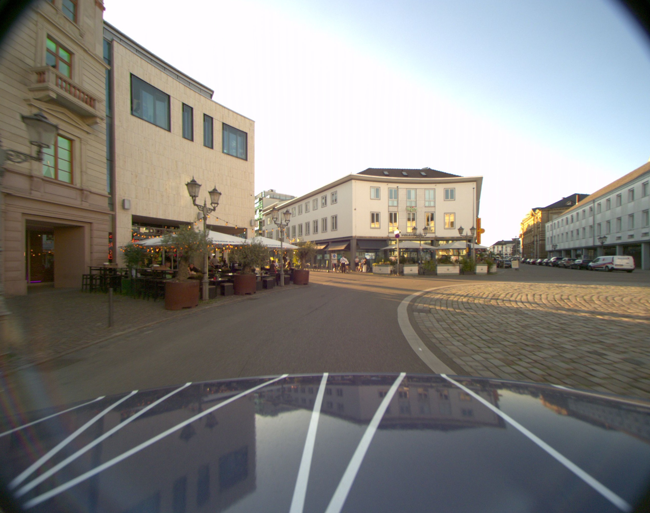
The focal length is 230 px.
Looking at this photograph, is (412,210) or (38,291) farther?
(412,210)

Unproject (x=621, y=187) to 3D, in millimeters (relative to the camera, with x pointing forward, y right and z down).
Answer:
(32539, 42075, -10195)

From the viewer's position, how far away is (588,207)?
42100 millimetres

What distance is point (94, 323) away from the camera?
20.5 feet

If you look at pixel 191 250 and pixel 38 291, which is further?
pixel 38 291

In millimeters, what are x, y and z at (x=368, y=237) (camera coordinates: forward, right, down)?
(27535, 5064, -2607)

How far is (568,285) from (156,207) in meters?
24.7

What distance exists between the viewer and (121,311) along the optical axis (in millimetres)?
7493

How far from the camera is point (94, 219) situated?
11.6 metres

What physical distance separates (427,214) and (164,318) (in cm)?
2986

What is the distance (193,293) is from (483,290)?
12.5 meters

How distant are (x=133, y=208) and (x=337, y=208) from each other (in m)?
21.4

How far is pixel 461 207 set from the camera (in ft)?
91.9

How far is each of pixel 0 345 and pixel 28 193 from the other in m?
9.47

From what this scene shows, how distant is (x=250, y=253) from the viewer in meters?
10.1

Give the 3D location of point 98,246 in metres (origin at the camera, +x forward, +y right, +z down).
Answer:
(11.77, -11.73, -0.65)

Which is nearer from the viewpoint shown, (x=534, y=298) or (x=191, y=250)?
(x=191, y=250)

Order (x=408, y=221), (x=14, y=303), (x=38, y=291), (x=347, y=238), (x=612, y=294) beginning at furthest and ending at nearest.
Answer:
(x=408, y=221)
(x=347, y=238)
(x=38, y=291)
(x=612, y=294)
(x=14, y=303)

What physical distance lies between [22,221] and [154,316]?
7892 mm

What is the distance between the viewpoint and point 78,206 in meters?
10.9

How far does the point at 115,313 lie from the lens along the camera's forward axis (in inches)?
285

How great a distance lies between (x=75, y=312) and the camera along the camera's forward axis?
730 cm

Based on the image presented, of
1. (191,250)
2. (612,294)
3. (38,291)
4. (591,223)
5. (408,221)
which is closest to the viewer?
(191,250)
